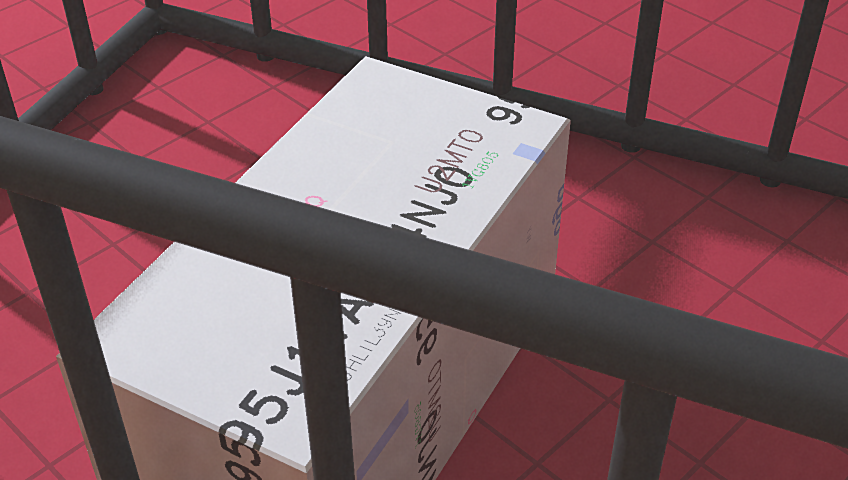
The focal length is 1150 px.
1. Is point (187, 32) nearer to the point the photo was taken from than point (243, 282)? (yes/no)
No.
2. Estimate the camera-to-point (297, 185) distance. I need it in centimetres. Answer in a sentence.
Measured from the camera, point (297, 185) is 28.9 centimeters away.
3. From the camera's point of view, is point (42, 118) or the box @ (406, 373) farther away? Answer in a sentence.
Between the box @ (406, 373) and point (42, 118), the more distant from the lens is point (42, 118).
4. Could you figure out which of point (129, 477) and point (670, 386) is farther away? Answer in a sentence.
Comparing point (670, 386) and point (129, 477), the more distant object is point (129, 477).
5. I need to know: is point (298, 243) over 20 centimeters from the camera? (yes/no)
No.
